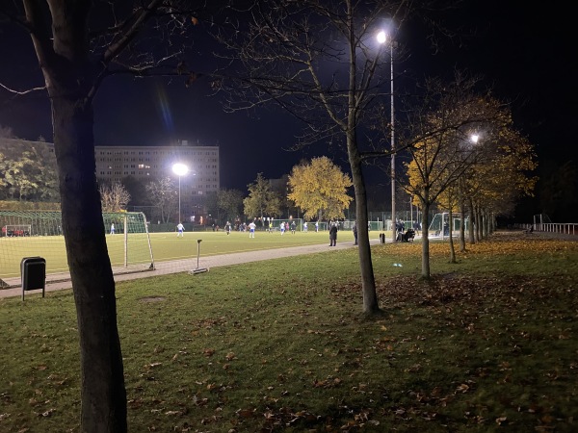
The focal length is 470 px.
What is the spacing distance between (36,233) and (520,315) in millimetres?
38842

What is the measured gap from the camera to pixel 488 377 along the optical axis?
5426 millimetres

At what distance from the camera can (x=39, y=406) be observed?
539cm

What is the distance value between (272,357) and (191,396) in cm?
156

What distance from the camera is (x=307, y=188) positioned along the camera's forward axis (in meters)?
79.5

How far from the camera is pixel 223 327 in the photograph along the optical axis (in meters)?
8.62

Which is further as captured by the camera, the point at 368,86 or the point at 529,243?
the point at 529,243

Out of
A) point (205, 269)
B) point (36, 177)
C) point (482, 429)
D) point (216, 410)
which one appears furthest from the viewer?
point (36, 177)

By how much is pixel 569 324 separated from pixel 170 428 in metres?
6.06

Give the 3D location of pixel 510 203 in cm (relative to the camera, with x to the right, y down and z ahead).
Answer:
(1937, -114, 4094)

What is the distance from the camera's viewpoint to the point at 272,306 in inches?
409

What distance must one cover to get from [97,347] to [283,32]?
667 cm

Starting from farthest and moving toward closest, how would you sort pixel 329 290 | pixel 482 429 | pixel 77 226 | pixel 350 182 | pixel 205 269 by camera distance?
pixel 350 182 > pixel 205 269 > pixel 329 290 > pixel 482 429 > pixel 77 226

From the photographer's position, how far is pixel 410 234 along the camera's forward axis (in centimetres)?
3503

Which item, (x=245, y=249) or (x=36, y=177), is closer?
(x=245, y=249)

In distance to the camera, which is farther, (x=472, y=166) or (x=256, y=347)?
(x=472, y=166)

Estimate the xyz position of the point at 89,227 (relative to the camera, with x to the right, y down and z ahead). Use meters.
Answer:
(-1.44, 0.08, 3.37)

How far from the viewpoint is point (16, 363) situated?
689 cm

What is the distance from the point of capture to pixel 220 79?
4.57 m

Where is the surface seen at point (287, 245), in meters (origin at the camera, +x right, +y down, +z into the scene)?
(-0.11, 2.17, 34.44)

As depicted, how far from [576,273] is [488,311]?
17.0 feet

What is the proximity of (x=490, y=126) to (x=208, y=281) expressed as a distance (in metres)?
13.9

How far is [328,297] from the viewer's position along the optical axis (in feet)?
36.3
